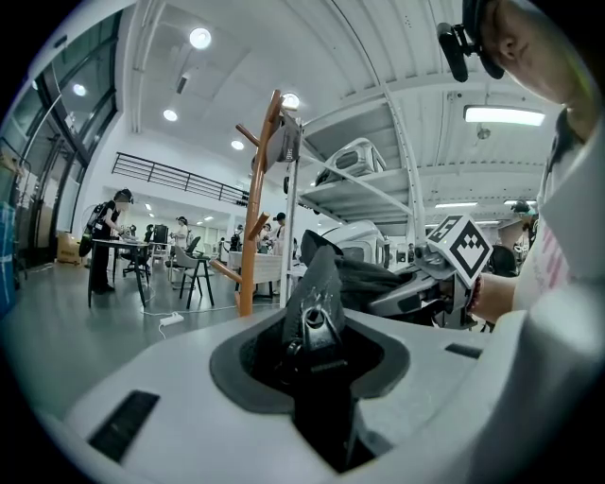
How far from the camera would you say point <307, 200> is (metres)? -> It's 0.858 metres away.
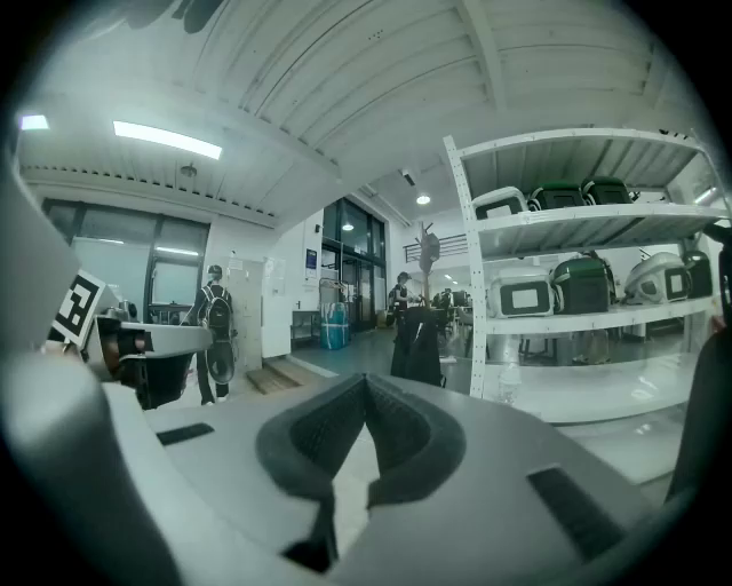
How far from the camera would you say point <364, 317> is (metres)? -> It's 5.478 metres away.
